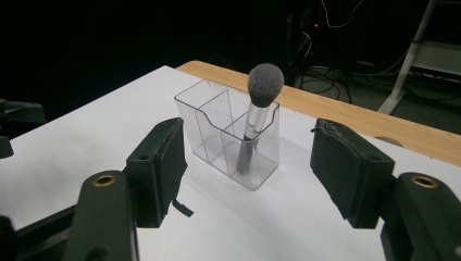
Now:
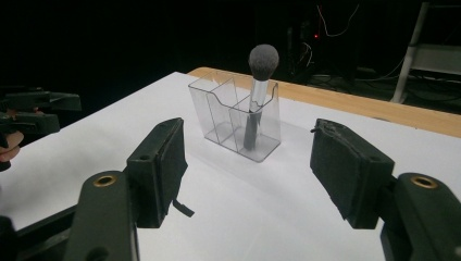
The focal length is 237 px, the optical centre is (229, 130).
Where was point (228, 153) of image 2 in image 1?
[219, 176]
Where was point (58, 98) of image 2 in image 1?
[15, 109]
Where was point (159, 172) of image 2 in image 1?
on the gripper
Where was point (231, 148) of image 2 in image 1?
[221, 169]
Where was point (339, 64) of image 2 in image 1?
[339, 57]
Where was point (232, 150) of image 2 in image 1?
[223, 172]
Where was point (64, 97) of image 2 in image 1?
[24, 108]
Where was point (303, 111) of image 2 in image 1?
[304, 126]
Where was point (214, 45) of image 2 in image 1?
[209, 31]
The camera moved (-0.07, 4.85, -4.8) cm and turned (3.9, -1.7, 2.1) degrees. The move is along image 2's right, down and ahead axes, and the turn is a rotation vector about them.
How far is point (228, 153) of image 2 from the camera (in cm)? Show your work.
Match in image 1: (219, 176)
Lens distortion: small
Corrected for the turn = (219, 176) rotated by (-3.9, 1.7, -2.1) degrees = (228, 193)
Shift in y = 193 − 153 = 40 px
Pixels from centre = 193 − 130 = 63 px
Depth = (focal length × move down − pixels from centre × move ahead) ÷ shift = (237 × 4.85 − 63 × (-4.8)) ÷ 40 = (1149.45 − (-302.4)) ÷ 40 = 1451.85 ÷ 40 = 36.3 cm
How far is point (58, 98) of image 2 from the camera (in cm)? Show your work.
Match in image 1: (15, 109)
Lens distortion: small
Corrected for the turn = (15, 109) rotated by (-3.9, 1.7, -2.1) degrees = (28, 133)
Shift in y = 133 − 98 = 35 px
Pixels from centre = 133 − 130 = 3 px
Depth = (focal length × move down − pixels from centre × move ahead) ÷ shift = (237 × 4.85 − 3 × (-4.8)) ÷ 35 = (1149.45 − (-14.4)) ÷ 35 = 1163.85 ÷ 35 = 33.3 cm
